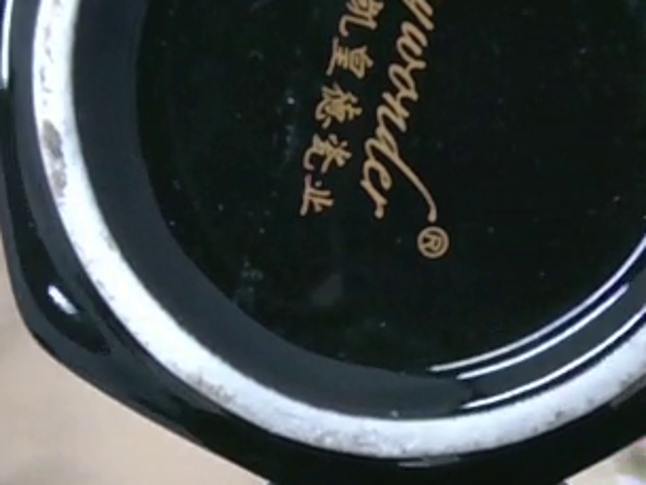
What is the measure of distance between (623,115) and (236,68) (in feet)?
0.103

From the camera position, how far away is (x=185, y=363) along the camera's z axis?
74 mm

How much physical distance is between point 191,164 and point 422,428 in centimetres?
2.9

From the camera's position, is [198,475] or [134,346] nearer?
[134,346]

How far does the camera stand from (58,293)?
0.251 ft

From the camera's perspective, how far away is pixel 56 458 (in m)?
0.607

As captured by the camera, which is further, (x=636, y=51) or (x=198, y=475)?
(x=198, y=475)

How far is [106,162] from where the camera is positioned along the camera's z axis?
7.5 centimetres

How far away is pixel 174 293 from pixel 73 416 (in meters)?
0.563

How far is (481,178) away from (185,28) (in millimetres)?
27

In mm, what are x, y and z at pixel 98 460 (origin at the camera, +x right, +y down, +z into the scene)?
(-138, 136, 583)

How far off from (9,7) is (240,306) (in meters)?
0.029

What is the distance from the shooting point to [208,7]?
0.252ft

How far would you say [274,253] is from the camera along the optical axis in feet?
0.252

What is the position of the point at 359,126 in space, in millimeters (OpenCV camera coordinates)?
(3, -9, 76)

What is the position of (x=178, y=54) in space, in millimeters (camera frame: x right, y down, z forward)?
(-11, -15, 77)

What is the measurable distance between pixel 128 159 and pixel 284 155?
1.2 cm

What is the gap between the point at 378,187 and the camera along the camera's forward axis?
0.076 m

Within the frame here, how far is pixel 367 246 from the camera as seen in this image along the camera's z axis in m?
0.076

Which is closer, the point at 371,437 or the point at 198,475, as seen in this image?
the point at 371,437

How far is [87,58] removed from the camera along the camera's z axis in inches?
2.94
